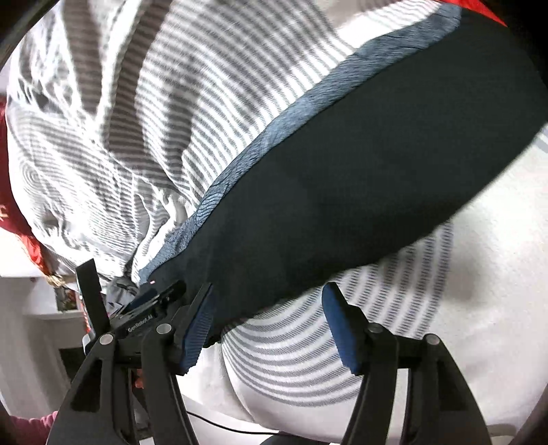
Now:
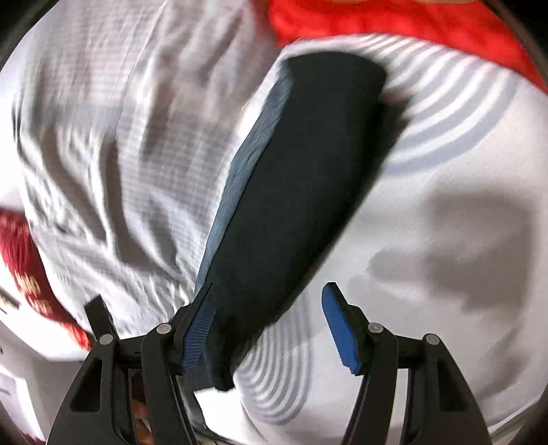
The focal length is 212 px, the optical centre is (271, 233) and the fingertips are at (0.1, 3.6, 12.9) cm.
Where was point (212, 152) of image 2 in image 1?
[299, 39]
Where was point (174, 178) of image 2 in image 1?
[236, 46]
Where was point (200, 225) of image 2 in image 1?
[241, 116]
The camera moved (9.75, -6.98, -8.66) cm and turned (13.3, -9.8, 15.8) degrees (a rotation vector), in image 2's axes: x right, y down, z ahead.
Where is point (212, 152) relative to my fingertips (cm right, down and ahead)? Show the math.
Match in image 1: (299, 39)
Lens distortion: significant, but it mostly cancels in the depth
Corrected for the turn = (299, 39) rotated by (-13.3, 9.8, -15.8) degrees = (288, 108)
Parallax in x = 288 - 212 = 76 px
Pixels from centre = 288 - 271 = 17 px
Depth = (focal length * move right - pixels from centre * move ahead) / parallax = (212 * 9.75 - 17 * (-8.66)) / 76 = (2067 - (-147.22)) / 76 = 2214.22 / 76 = 29.1 cm
Right of the camera ~ -8.8 cm
Down from the camera ~ -12.3 cm
Offset = (right, down, depth) - fingertips = (-8.8, -12.3, 29.1) - (0.1, 3.6, 12.9) = (-8.9, -15.9, 16.2) cm
If I closed now, would that point be between the fingertips? no
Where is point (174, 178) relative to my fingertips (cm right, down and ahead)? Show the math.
Match in image 1: (236, 46)
Lens distortion: too large to triangulate
Estimated depth ~ 30.1 cm
Right of the camera ~ -15.3 cm
Down from the camera ~ -8.7 cm
Offset = (right, down, depth) - fingertips = (-15.3, -8.7, 30.1) - (0.1, 3.6, 12.9) = (-15.4, -12.3, 17.2) cm
If I closed now, would that point be between the fingertips? no
